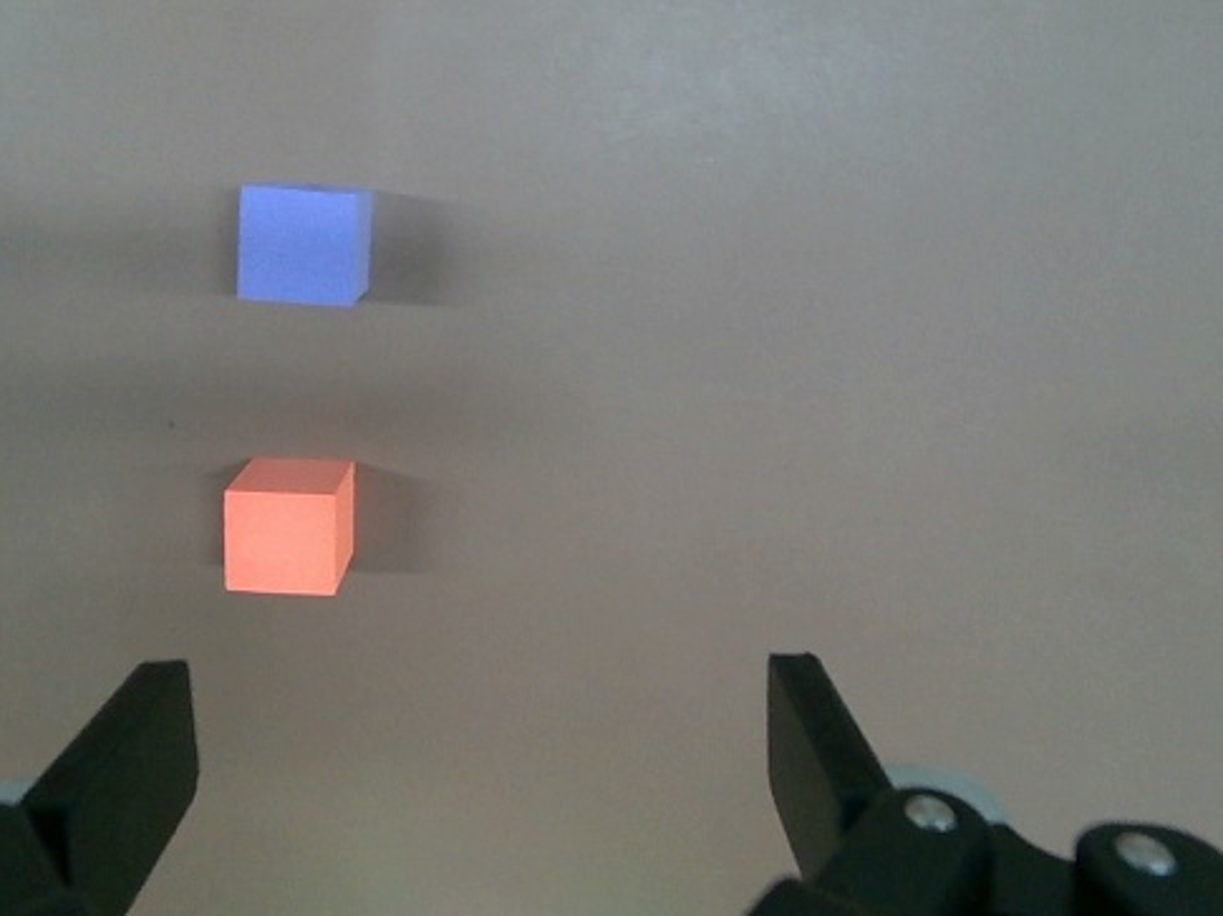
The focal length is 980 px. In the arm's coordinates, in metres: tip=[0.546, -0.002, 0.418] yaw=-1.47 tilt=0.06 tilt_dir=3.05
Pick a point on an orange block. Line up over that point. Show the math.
Orange block: at (291, 505)
Where the gripper would land: (528, 297)
Offset right in the picture ≈ -0.132 m
Offset up in the picture ≈ -0.106 m
Picture right, in the arm's axes = (cos(yaw), sin(yaw)) = (cos(-1.47), sin(-1.47)) = (0.101, -0.995)
Picture up, in the arm's axes = (-sin(yaw), cos(yaw)) = (0.995, 0.101)
Move = offset right × picture right + offset up × picture up = -0.132 × (0.101, -0.995) + (-0.106) × (0.995, 0.101) = (-0.119, 0.121) m
New position = tip + move = (0.546, -0.002) + (-0.119, 0.121) = (0.427, 0.119) m
Length of the move = √((-0.119)² + 0.121²) = 0.170 m
Already lined up (within 0.02 m)? 0.170 ≥ 0.02, so no
